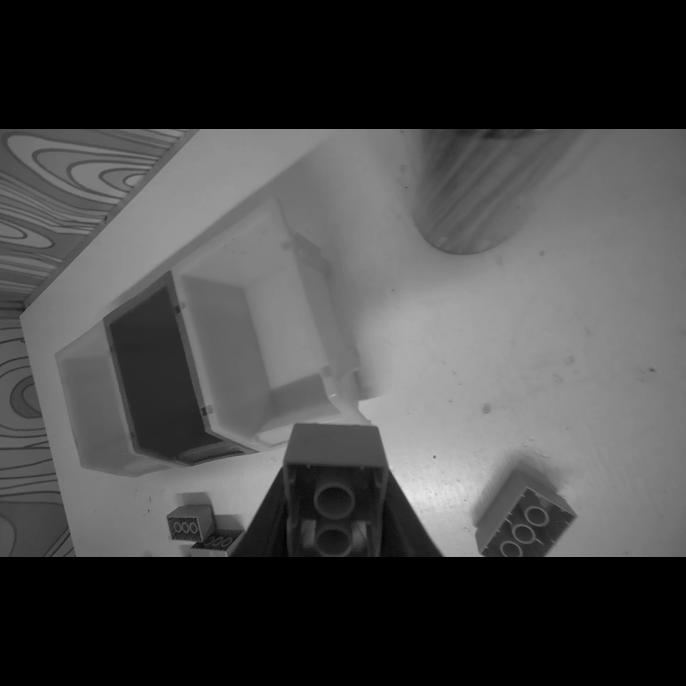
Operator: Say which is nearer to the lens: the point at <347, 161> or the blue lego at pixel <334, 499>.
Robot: the blue lego at pixel <334, 499>
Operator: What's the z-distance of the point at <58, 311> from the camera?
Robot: 46.3 cm
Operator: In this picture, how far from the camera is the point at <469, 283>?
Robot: 19.5 cm
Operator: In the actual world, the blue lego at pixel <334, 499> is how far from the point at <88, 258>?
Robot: 56.4 cm
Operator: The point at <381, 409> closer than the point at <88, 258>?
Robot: yes
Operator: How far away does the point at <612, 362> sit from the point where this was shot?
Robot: 16.5 cm
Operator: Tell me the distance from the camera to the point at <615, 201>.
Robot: 16.0 cm
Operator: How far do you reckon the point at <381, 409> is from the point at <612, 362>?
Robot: 16.7 cm
